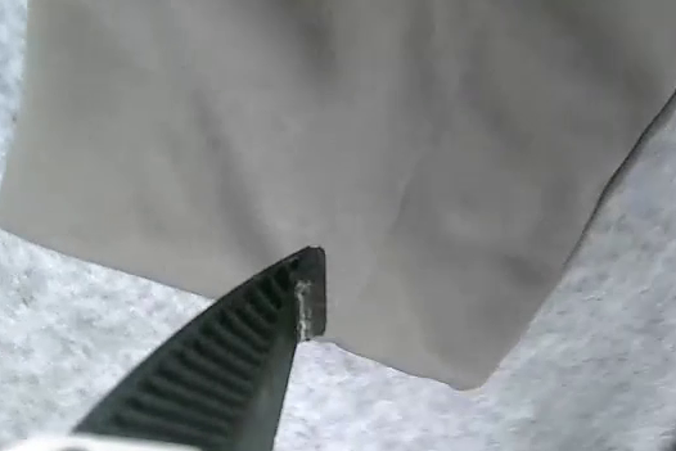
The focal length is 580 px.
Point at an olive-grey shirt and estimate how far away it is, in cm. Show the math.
Position in the image: (356, 71)
Edge pixels: (18, 126), (645, 126)
Apparent span = 645 - 18 = 627 px
Real span: about 18.4 cm
Distance from the camera = focal length * real span / apparent span = 580 * 18.4 / 627 = 17.0 cm
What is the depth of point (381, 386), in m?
0.226
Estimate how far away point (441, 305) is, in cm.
20.5
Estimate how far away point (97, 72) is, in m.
0.163
